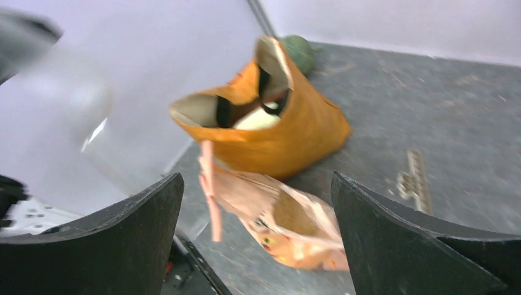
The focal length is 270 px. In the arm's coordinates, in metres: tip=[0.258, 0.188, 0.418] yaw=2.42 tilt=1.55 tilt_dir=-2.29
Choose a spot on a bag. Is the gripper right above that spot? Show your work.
Bag: pixel (274, 150)
Spot straight below the gripper: (369, 293)
Error right in the picture ≈ -0.070 m
Error up in the picture ≈ 0.182 m
Picture right, in the arm's axes = (cos(yaw), sin(yaw)) = (cos(2.42), sin(2.42)) = (-0.751, 0.661)
Picture up, in the arm's axes = (-sin(yaw), cos(yaw)) = (-0.661, -0.751)
Move = error right × picture right + error up × picture up = -0.070 × (-0.751, 0.661) + 0.182 × (-0.661, -0.751) = (-0.068, -0.183) m
Goal = tip + move = (0.258, 0.188) + (-0.068, -0.183) = (0.190, 0.005) m
Distance to move = √((-0.068)² + (-0.183)²) = 0.195 m
Lined up (within 0.02 m)? 0.195 ≥ 0.02, so no
